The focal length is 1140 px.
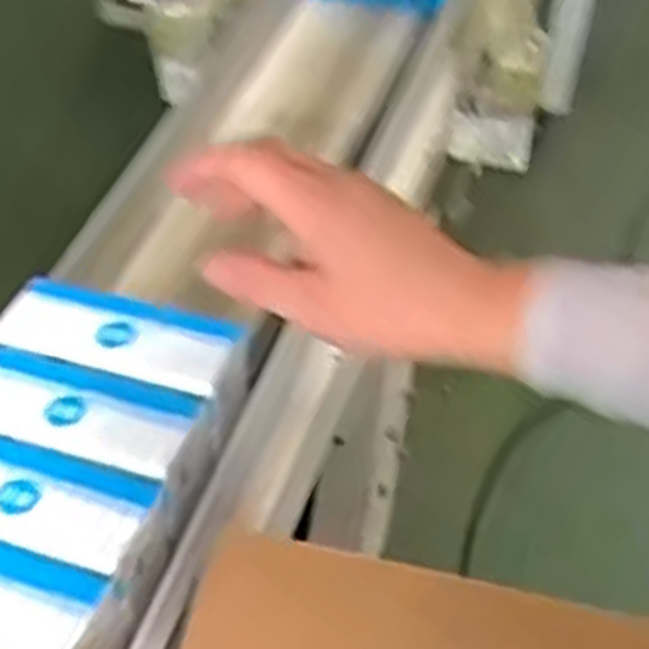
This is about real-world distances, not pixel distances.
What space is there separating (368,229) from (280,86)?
476mm

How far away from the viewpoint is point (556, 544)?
5.695ft

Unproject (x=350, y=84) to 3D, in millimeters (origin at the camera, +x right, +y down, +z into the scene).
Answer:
(21, -201, 958)

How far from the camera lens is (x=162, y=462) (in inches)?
23.70

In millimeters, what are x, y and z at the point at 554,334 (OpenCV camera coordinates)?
(92, 4, 458)

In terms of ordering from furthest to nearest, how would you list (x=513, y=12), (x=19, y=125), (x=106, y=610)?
(x=19, y=125) → (x=513, y=12) → (x=106, y=610)

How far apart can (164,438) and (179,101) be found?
0.427 metres

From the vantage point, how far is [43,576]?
551mm

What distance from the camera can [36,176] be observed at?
212.9 centimetres

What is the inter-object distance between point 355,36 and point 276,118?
0.386 ft

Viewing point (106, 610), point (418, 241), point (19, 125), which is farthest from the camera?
point (19, 125)

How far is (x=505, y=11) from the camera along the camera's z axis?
0.888m

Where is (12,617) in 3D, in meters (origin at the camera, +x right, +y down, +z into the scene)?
(-0.148, 0.139, 0.535)

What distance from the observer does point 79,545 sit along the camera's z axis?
0.565 meters

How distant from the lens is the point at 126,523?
574 millimetres

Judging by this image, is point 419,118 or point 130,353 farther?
point 419,118

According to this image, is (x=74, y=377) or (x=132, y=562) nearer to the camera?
(x=132, y=562)

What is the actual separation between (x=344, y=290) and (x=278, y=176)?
5.6cm

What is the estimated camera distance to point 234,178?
50.0cm

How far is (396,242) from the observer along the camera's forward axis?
48.8 cm

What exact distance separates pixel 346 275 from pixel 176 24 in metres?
0.528

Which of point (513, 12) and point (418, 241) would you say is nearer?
point (418, 241)

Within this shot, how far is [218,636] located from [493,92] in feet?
1.777
